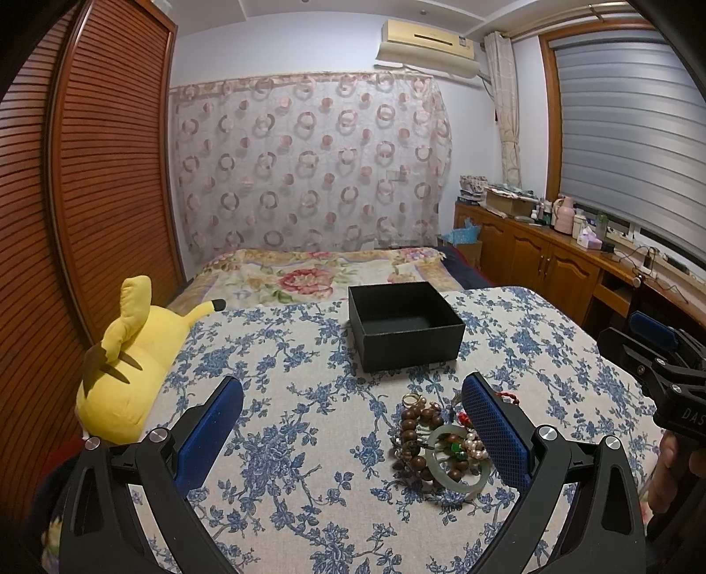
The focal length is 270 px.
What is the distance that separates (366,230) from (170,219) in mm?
1551

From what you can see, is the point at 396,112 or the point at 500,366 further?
the point at 396,112

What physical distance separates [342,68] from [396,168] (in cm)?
99.6

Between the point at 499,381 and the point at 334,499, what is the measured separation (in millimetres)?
239

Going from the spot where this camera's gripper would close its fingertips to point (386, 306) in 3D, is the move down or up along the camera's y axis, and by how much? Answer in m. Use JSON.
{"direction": "up", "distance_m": 0.026}

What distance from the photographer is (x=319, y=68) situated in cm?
154.6

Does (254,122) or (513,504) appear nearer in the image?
(513,504)

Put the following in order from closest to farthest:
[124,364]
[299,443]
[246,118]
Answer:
[299,443] < [124,364] < [246,118]

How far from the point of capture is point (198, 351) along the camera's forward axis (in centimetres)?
34.8

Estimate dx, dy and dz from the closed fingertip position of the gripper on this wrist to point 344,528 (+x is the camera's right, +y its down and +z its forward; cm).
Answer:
(-0.6, 14.3, 2.7)

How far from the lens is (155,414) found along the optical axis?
0.239 m

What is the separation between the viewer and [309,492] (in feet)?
0.612

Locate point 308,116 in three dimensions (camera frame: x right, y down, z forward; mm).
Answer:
(-345, -1422, 1734)

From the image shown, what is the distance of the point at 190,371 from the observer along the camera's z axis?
0.310 m

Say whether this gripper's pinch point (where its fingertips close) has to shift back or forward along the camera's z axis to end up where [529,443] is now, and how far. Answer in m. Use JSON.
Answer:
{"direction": "back", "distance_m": 0.071}

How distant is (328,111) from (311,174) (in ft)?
1.801

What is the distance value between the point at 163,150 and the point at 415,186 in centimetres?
187.4

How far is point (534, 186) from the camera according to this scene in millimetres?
1671

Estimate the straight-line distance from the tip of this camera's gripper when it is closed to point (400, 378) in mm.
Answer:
200

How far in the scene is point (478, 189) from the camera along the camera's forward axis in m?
1.975

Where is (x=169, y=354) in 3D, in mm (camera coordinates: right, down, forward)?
(-427, 125, 520)

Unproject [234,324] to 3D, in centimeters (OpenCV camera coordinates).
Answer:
(-19.3, 3.9, 41.4)

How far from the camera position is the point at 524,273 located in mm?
1489

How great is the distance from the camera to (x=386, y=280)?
49.46 inches

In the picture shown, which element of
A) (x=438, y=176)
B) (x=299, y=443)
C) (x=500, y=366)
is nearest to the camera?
(x=299, y=443)

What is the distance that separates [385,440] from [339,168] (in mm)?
2099

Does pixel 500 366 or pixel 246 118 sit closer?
pixel 500 366
